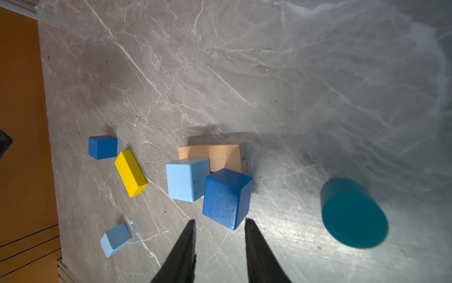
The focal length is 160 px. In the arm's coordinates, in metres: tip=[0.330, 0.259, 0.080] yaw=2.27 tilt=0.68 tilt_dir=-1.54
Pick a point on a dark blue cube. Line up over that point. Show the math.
Dark blue cube: at (226, 197)
Spot straight below the gripper: (235, 211)
Offset right in the picture ≈ -0.008 m
Offset up in the picture ≈ 0.008 m
Picture right, in the arm's axes = (cos(yaw), sin(yaw)) = (cos(2.27), sin(2.27)) = (-0.644, 0.765)
Picture up, in the arm's axes = (-sin(yaw), cos(yaw)) = (-0.765, -0.644)
Move = offset right * picture right + offset up * picture up = -0.008 * (-0.644, 0.765) + 0.008 * (-0.765, -0.644) = (-0.001, -0.011) m
New position = tip + move = (0.330, 0.259) + (-0.001, -0.011) = (0.329, 0.248) m
Distance to move = sqrt((-0.001)^2 + (-0.011)^2) = 0.011 m
Lined up before moving (within 0.02 m)? 0.011 < 0.02, so yes
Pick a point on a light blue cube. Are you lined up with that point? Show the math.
Light blue cube: at (187, 178)
Spot straight below the gripper: (235, 211)
Offset right in the picture ≈ -0.045 m
Offset up in the picture ≈ 0.015 m
Picture right, in the arm's axes = (cos(yaw), sin(yaw)) = (cos(2.27), sin(2.27)) = (-0.644, 0.765)
Picture up, in the arm's axes = (-sin(yaw), cos(yaw)) = (-0.765, -0.644)
Move = offset right * picture right + offset up * picture up = -0.045 * (-0.644, 0.765) + 0.015 * (-0.765, -0.644) = (0.018, -0.044) m
New position = tip + move = (0.330, 0.259) + (0.018, -0.044) = (0.348, 0.215) m
Distance to move = sqrt(0.018^2 + (-0.044)^2) = 0.048 m
Lined up (within 0.02 m)? 0.048 >= 0.02, so no
